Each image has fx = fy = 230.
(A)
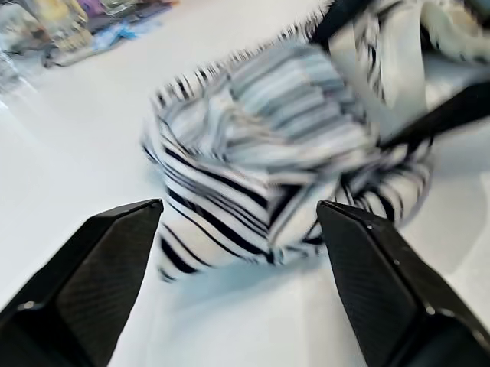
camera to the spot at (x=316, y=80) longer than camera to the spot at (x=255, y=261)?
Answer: yes
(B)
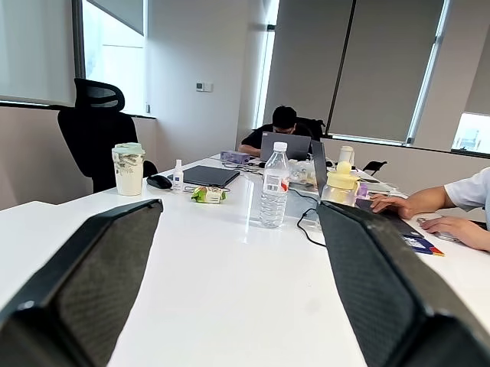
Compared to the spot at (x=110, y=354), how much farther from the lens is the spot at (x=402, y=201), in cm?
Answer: 73.5 cm
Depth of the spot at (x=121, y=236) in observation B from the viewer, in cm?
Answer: 7.0 cm
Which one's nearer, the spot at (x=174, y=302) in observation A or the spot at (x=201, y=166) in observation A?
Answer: the spot at (x=174, y=302) in observation A
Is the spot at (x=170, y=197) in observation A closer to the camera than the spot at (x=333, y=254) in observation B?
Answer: no
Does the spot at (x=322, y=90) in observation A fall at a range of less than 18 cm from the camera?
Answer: yes
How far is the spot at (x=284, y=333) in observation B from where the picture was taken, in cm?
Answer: 30.8 cm
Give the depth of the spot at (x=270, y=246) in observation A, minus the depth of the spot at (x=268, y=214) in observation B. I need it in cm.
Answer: -48.0 cm
